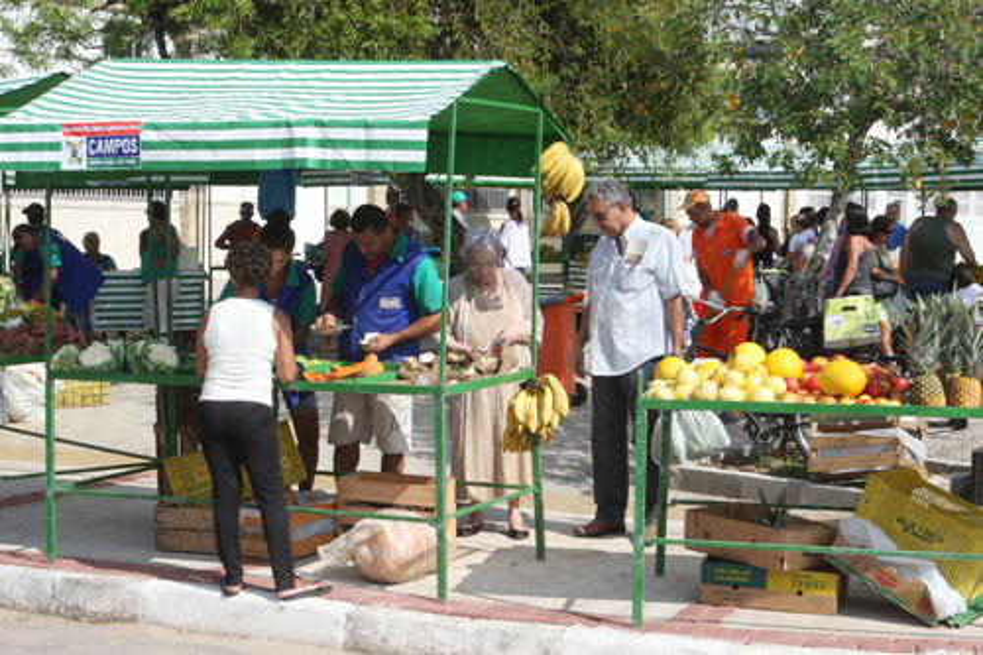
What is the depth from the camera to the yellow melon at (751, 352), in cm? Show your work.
Edge pixels: (731, 355), (766, 356)
Actual span parallel to the image plane ≈ 17.1 cm
Span in the image = √((766 - 731)² + (356 - 355)²) = 35 px
Focal length ≈ 1360 px
Depth = focal length × actual span / span in the image = 1360 × 17.1 / 35 = 664.5 cm
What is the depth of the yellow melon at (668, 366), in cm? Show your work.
Edge pixels: (654, 367), (682, 367)
Actual span parallel to the image plane ≈ 13.5 cm
Span in the image = 682 - 654 = 28 px
Depth = focal length × actual span / span in the image = 1360 × 13.5 / 28 = 655.7 cm
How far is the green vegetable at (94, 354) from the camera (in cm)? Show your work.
Edge pixels: (78, 357), (114, 357)
Actual span parallel to the image plane ≈ 19.5 cm
Span in the image = 114 - 78 = 36 px
Depth = focal length × actual span / span in the image = 1360 × 19.5 / 36 = 736.7 cm
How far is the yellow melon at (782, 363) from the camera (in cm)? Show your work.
Edge pixels: (765, 363), (803, 363)
Actual span parallel to the image plane ≈ 17.9 cm
Span in the image = 803 - 765 = 38 px
Depth = focal length × actual span / span in the image = 1360 × 17.9 / 38 = 640.6 cm
